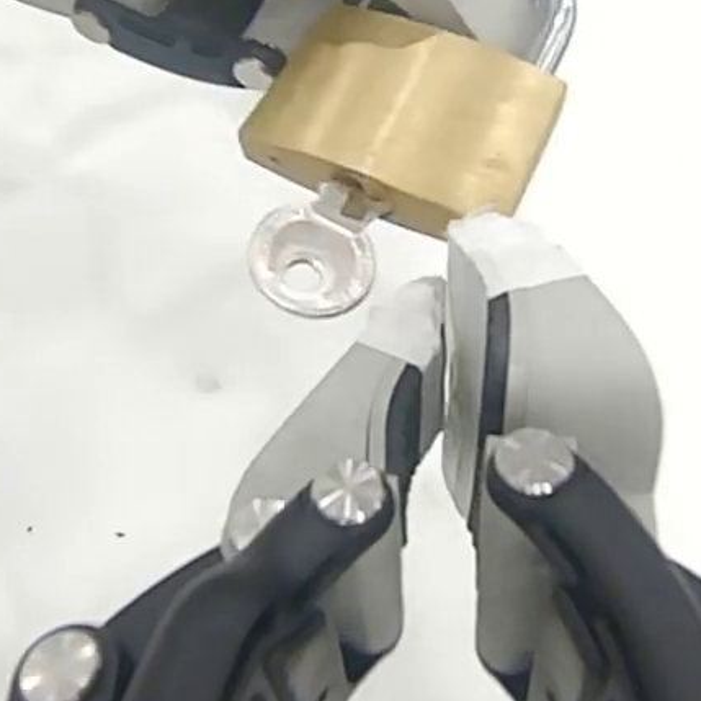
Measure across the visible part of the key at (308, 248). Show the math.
Physical size ≈ 2.1 cm
Edge pixels: (251, 246), (375, 252)
Apparent size = √((375 - 251)² + (252 - 246)²) = 124 px
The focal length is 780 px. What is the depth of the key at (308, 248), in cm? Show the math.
Depth = focal length · physical size / apparent size = 780 · 2.1 / 124 = 13.2 cm
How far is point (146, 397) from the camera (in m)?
0.258
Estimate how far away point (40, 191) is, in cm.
28.8
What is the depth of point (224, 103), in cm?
31.5
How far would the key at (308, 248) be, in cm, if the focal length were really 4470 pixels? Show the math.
Depth = focal length · physical size / apparent size = 4470 · 2.1 / 124 = 75.7 cm
